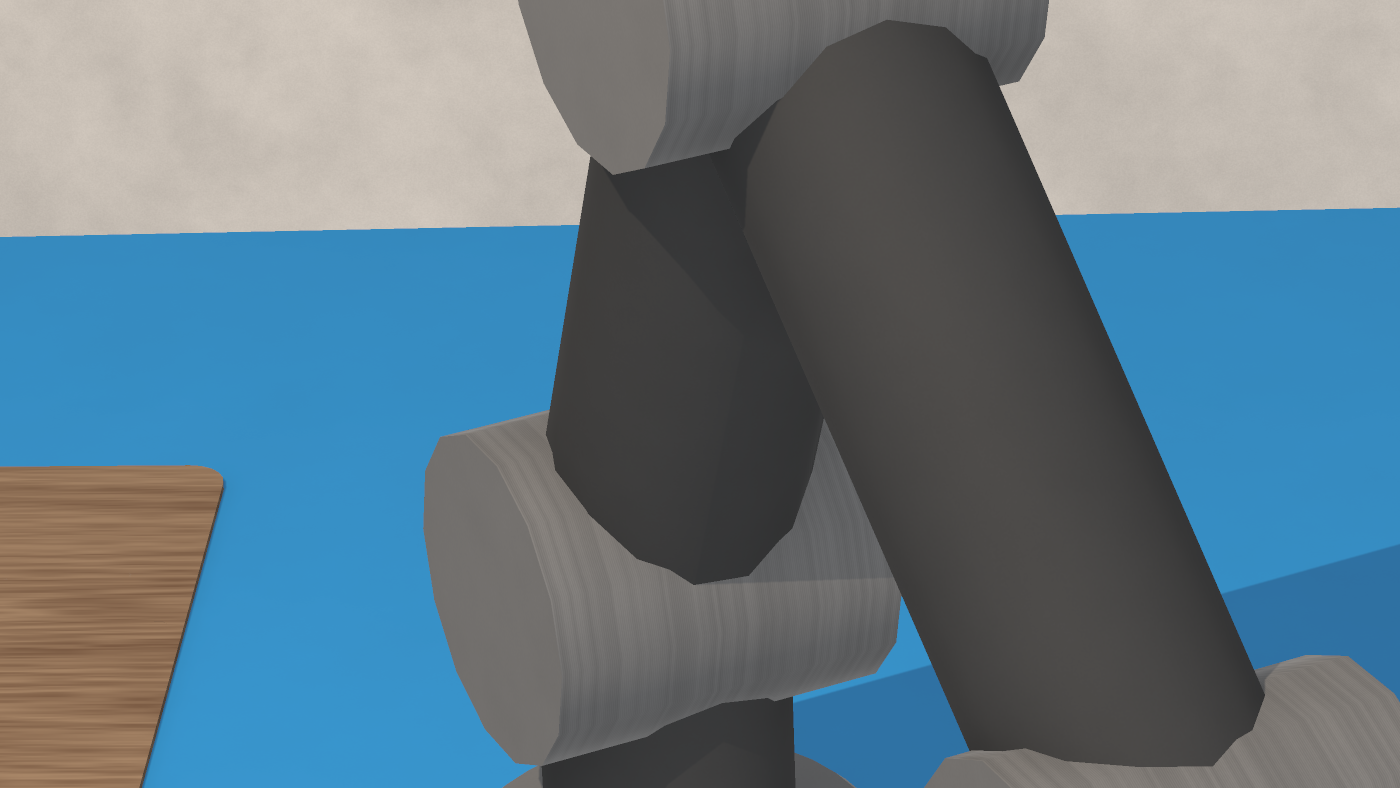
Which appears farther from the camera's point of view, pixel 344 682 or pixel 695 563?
pixel 344 682

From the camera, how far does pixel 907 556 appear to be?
1.424 metres

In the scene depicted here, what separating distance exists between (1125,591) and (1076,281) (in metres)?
0.089

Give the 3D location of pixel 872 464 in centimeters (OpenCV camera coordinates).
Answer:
(4.8, 2.0, 142.1)

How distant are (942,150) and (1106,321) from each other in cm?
69.2

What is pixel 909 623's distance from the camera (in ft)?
6.157

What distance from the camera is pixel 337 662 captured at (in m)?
1.866

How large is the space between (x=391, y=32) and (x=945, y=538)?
0.898 metres

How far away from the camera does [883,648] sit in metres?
1.630

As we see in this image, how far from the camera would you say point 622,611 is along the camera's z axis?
157.5cm

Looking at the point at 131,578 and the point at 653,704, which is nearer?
the point at 653,704

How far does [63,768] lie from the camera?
1801 millimetres

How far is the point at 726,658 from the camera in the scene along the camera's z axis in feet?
5.243

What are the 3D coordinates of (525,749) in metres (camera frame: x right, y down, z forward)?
(-0.055, 0.112, 1.617)

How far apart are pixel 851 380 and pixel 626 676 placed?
0.200 metres

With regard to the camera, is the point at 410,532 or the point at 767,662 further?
the point at 410,532

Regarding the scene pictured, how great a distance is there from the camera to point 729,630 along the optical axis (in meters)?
1.591

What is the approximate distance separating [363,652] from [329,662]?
0.045 feet

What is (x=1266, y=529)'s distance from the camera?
76.00 inches

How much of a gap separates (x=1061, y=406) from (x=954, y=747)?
409 mm

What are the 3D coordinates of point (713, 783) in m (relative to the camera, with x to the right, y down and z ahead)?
(0.004, 0.124, 1.630)
